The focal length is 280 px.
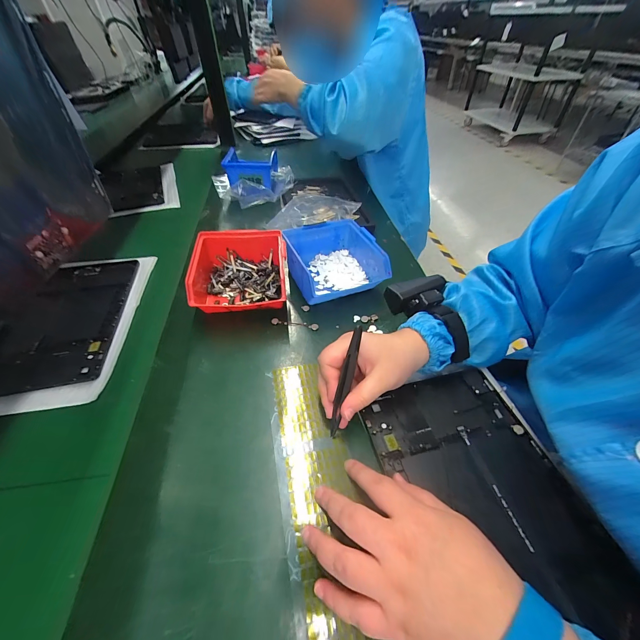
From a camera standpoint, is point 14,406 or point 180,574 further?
point 14,406

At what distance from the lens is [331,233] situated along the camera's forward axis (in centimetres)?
45.3

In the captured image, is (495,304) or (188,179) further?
(188,179)

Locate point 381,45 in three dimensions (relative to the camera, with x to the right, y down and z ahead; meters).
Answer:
(0.109, -0.487, 0.505)

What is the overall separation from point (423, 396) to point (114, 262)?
1.703 feet

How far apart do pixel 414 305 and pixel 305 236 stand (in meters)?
0.210

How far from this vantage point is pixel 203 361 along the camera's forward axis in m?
0.337

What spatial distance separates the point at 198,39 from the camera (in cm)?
75.6

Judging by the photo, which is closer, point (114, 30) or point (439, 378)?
point (439, 378)

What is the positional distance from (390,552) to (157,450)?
213 mm

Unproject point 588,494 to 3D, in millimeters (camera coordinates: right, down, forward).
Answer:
(202, 132, 215)

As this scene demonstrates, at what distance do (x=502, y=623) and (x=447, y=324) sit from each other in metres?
0.223

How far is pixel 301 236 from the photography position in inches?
17.44

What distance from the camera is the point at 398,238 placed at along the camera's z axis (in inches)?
21.11

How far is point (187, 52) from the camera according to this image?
1.535 m

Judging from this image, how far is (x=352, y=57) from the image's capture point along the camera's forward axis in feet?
2.487

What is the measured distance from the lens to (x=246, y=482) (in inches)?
10.04

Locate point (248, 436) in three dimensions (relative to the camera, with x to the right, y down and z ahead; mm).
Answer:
(-70, 115, 280)

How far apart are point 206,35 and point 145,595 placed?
1070 mm

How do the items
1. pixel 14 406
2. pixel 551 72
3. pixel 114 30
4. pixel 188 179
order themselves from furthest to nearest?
1. pixel 551 72
2. pixel 114 30
3. pixel 188 179
4. pixel 14 406

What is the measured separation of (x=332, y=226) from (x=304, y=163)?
55.9 centimetres

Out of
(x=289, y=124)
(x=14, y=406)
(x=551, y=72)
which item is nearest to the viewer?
(x=14, y=406)

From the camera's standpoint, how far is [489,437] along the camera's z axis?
28.3cm
